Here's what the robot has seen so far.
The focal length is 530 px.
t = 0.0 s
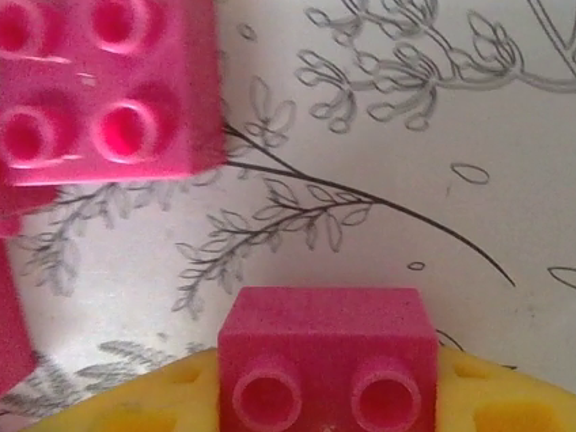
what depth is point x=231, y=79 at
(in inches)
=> Approximately 3.8in
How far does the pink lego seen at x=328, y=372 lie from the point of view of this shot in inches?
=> Approximately 3.1in
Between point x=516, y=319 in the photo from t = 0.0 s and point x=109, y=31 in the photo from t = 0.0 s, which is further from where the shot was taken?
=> Point x=516, y=319 in the photo from t = 0.0 s
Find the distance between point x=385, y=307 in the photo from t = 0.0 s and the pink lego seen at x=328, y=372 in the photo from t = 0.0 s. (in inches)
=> Approximately 0.6in
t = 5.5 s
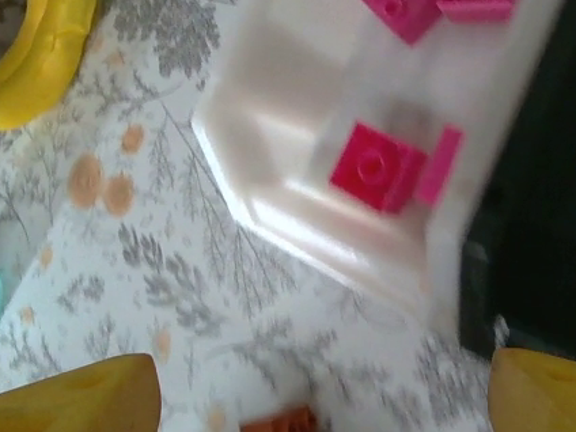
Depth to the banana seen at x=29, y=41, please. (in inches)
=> Approximately 15.5in
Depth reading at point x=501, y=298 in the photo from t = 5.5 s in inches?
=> Approximately 6.8in
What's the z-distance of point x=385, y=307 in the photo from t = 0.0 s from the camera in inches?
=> Approximately 3.4in
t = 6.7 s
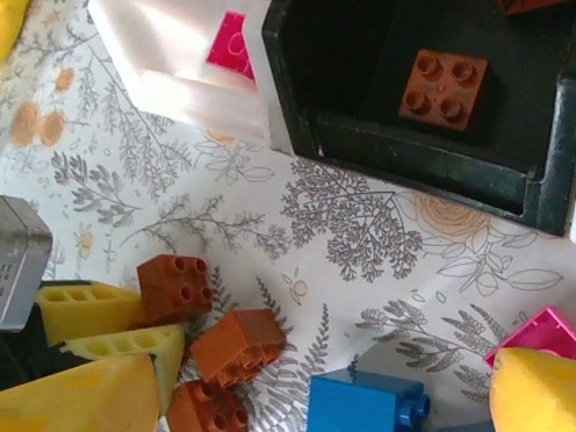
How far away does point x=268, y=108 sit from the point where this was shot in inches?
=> Approximately 9.2in
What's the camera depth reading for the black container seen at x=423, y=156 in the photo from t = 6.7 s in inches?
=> Approximately 7.8in
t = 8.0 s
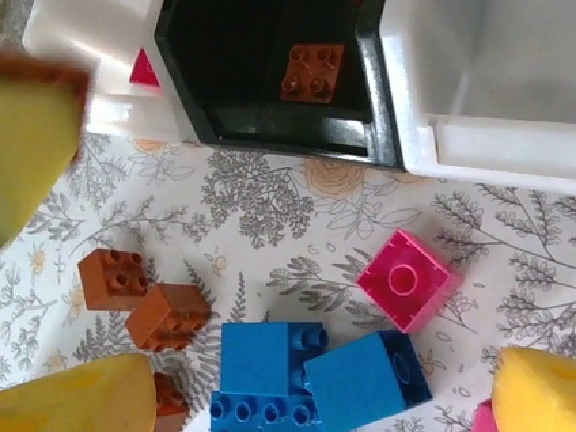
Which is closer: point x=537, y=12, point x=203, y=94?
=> Point x=537, y=12
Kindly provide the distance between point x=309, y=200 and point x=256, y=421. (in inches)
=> Approximately 4.4in
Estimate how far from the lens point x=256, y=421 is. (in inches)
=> Approximately 10.0in
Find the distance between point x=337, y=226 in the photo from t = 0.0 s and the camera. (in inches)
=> Approximately 3.9in
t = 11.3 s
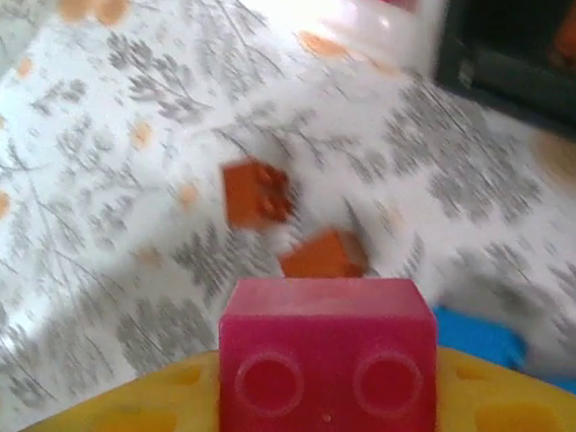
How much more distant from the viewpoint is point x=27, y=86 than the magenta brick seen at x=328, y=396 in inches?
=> Approximately 12.8in
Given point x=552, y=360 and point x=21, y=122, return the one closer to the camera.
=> Point x=552, y=360
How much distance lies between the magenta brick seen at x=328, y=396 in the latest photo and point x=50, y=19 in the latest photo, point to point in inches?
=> Approximately 16.3in
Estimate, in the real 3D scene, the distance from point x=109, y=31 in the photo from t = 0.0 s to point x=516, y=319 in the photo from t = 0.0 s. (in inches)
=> Approximately 3.3in
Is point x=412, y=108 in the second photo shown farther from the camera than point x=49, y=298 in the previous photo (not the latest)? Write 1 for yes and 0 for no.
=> 0
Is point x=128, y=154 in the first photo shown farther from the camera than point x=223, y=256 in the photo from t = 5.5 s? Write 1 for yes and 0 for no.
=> 0
